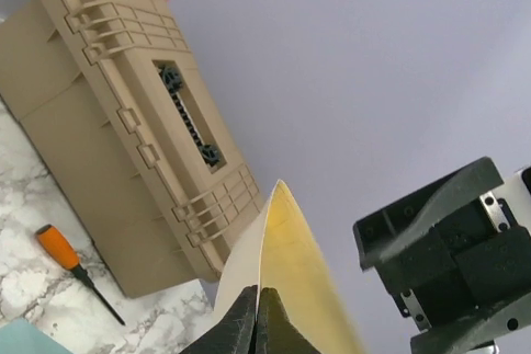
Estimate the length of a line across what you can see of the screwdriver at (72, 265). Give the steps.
Real size ≈ 18.6 cm
Endpoints: (42, 228), (122, 325)
Size in the image = sqrt((122 - 42)^2 + (325 - 228)^2) = 126 px
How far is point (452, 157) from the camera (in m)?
0.765
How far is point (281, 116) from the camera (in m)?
0.817
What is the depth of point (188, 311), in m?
0.829
